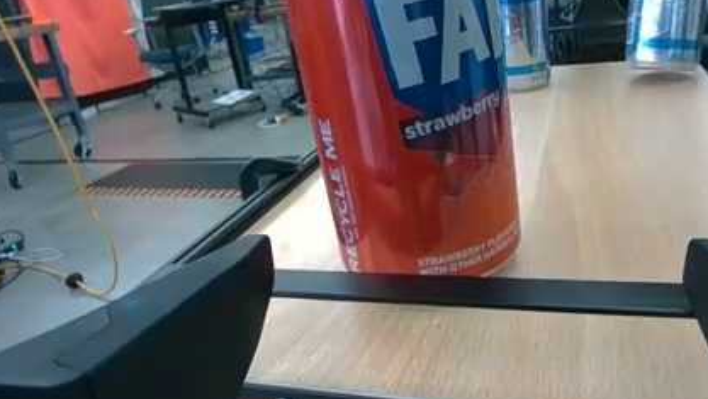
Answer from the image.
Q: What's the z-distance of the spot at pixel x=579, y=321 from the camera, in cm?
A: That's 15.7 cm.
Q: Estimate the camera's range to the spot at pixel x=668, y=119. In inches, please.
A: 11.5 in.
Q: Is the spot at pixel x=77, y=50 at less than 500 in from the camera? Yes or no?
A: Yes.
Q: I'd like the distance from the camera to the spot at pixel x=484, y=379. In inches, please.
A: 5.8 in from the camera.
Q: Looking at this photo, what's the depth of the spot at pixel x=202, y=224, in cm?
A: Its depth is about 293.0 cm.
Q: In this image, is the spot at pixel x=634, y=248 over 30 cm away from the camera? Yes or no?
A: No.
